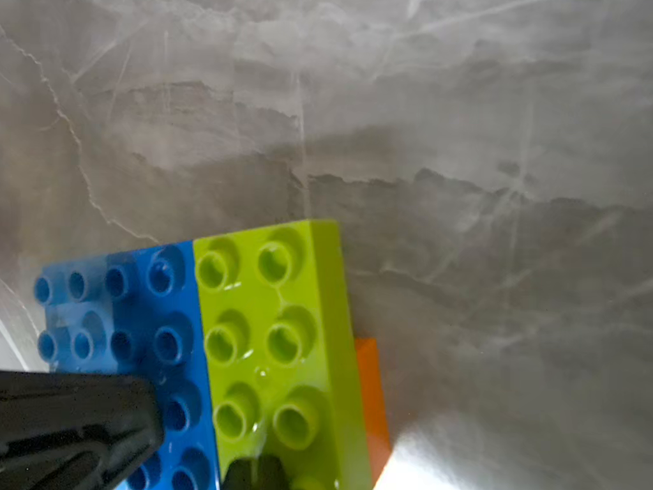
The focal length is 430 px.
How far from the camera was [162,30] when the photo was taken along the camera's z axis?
150 mm

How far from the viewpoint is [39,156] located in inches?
7.00

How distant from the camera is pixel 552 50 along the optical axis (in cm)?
11.2

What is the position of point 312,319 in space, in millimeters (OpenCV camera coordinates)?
(-4, 15, 93)

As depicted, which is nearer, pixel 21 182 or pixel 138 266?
pixel 138 266

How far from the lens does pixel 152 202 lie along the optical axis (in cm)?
15.5

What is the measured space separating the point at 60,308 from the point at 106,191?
0.058 m

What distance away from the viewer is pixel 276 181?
0.137m

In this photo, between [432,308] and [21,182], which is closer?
[432,308]

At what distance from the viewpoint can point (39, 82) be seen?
0.578ft

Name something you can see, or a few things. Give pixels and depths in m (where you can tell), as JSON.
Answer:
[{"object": "orange brick", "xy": [370, 402]}, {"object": "lime brick", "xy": [272, 349], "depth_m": 0.093}]

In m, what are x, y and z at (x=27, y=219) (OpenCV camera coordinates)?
(-0.141, -0.011, 0.182)

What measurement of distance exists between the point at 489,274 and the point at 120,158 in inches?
5.32

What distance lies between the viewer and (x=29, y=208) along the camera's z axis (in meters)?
0.181

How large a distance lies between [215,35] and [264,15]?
1.9 centimetres

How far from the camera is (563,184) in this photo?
4.41 inches
